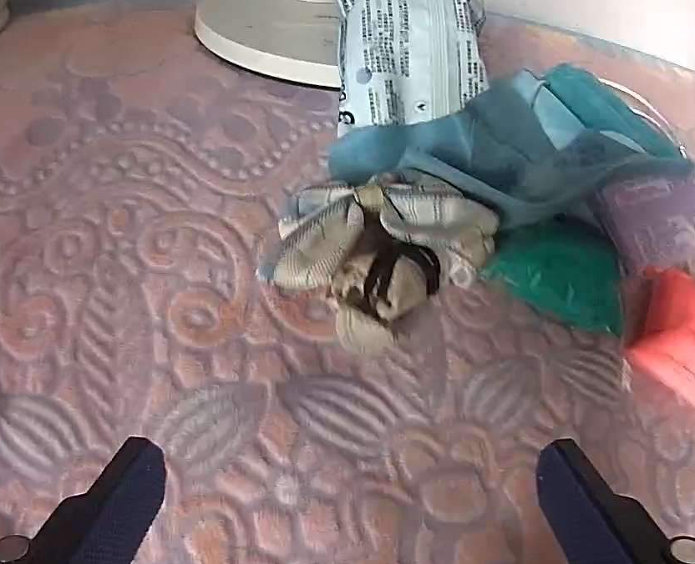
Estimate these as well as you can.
In camera coordinates, the surface at <85, 380> has a depth of 14.3 cm.
Depth-wise, the surface at <618, 60> exceeds the surface at <530, 120> by 13.2 cm.
Looking at the surface at <507, 297> and the surface at <43, 275>, the camera sits closer to the surface at <43, 275>.
